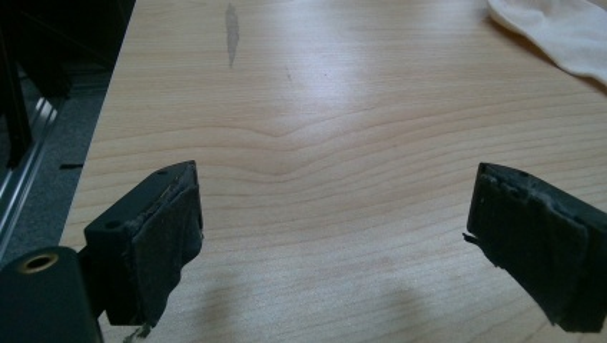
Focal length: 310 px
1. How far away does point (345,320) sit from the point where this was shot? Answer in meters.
0.107 m
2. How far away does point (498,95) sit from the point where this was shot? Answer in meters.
0.192 m
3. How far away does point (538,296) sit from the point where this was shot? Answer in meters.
0.072 m
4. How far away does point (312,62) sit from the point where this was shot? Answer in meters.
0.204 m
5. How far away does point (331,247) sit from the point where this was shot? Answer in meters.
0.123 m
